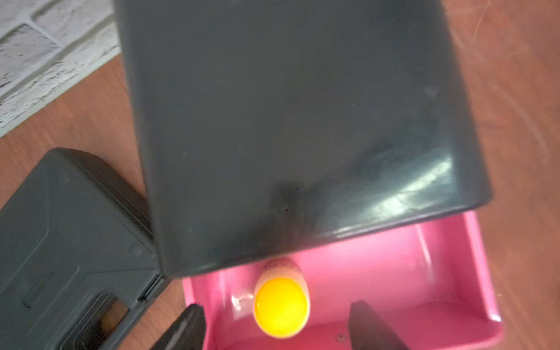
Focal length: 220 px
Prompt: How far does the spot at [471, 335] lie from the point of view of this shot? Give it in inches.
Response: 4.7 inches

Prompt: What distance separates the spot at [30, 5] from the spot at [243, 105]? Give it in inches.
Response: 12.7 inches

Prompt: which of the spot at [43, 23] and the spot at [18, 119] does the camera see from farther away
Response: the spot at [18, 119]

